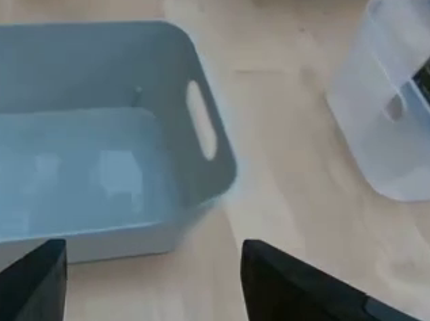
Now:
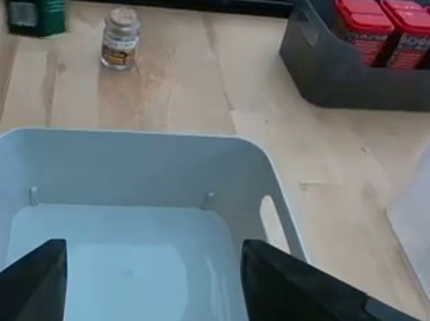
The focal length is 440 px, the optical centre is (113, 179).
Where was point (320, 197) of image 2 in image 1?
[257, 83]
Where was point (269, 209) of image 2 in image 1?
[194, 95]
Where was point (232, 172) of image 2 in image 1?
[157, 62]
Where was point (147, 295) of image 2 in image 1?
[77, 202]
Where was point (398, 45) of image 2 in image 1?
out of view
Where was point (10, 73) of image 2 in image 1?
out of view
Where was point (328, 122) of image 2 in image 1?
[266, 5]
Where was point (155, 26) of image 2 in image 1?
out of view
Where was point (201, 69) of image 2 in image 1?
out of view
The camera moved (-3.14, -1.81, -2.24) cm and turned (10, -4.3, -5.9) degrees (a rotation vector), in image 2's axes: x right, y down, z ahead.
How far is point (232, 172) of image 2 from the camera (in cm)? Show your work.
Same point in image 1: (157, 62)
Lens distortion: small
Without the rotation = (157, 62) rotated by (-10, 4.3, 5.9) degrees = (197, 147)
Disparity in x = 197 − 232 = -35 px
Pixels from centre = 197 − 113 = 84 px
Depth = (focal length × move right − pixels from centre × move ahead) / disparity = (440 × (-3.14) − 84 × (-2.24)) / (-35) = (-1381.6 − (-188.16)) / (-35) = -1193.44 / (-35) = 34.1 cm
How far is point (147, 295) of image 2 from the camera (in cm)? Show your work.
Same point in image 1: (77, 202)
Lens distortion: small
Without the rotation = (77, 202) rotated by (-10, 4.3, 5.9) degrees = (103, 278)
Disparity in x = 103 − 147 = -44 px
Pixels from centre = 103 − 113 = -10 px
Depth = (focal length × move right − pixels from centre × move ahead) / disparity = (440 × (-3.14) − (-10) × (-2.24)) / (-44) = (-1381.6 − 22.4) / (-44) = -1404 / (-44) = 31.9 cm
